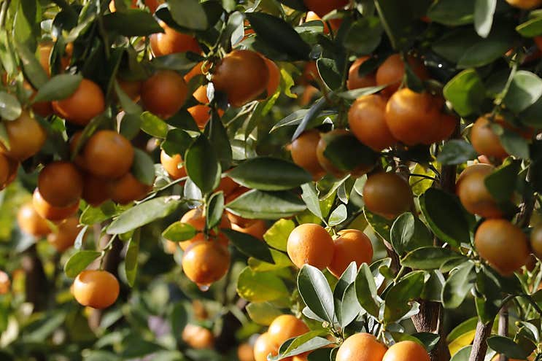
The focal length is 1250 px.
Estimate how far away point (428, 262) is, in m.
0.905
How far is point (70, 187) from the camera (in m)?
0.804
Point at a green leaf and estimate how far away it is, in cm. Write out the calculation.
Pixel: (269, 174)
Endpoints: (228, 172), (311, 177)
Size in the image = √((311 − 228)² + (177 − 172)²) = 83 px
True size ≈ 5.7 cm
Depth = focal length × true size / size in the image = 1250 × 5.7 / 83 = 85.8 cm
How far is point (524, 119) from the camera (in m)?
0.771
